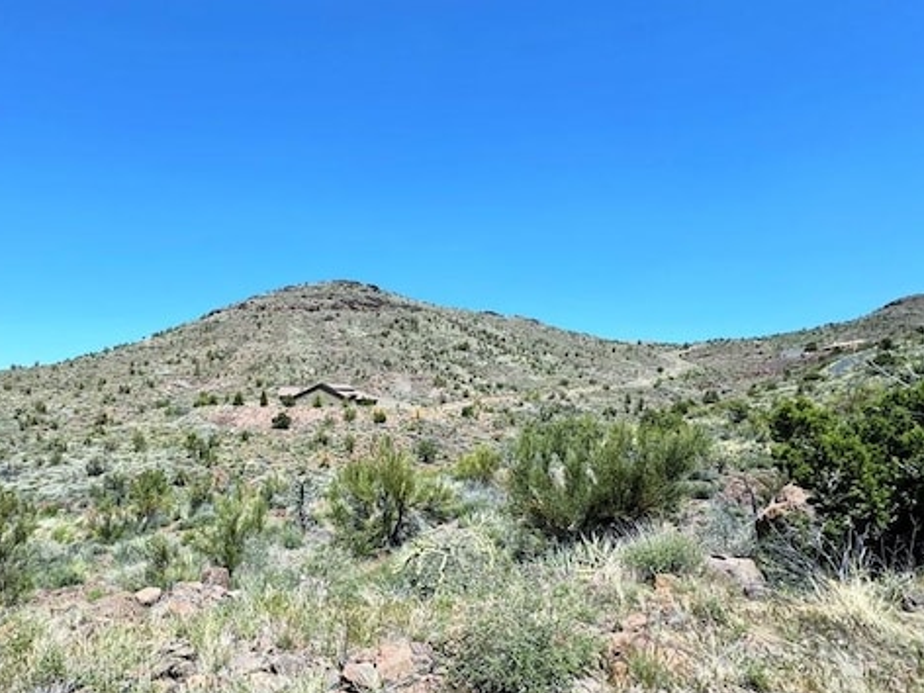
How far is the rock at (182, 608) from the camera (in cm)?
611.5
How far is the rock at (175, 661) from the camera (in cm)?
425.4
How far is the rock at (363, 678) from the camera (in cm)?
398.3
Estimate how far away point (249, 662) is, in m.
4.23
